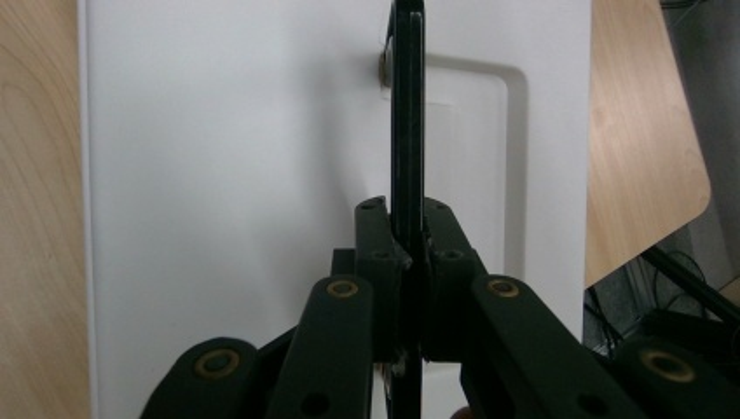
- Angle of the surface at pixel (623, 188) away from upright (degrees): 90
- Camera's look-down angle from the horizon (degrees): 70
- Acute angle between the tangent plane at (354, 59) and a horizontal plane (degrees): 4
